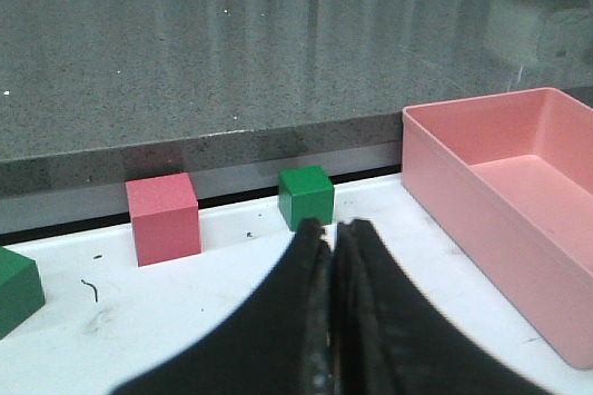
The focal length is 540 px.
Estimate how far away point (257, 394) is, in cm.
5.7
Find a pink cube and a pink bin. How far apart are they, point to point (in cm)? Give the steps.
Pink cube: pixel (160, 203), depth ≈ 51.9 cm
Pink bin: pixel (574, 211), depth ≈ 65.5 cm
Gap across the image ≈ 45.0 cm
Depth gap = 65.5 − 51.9 = 13.6 cm
Distance = √(gap across the image² + depth gap²) = √(45.0² + 13.6²) = 47.0 cm
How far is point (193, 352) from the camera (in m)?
0.066
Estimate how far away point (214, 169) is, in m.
0.595
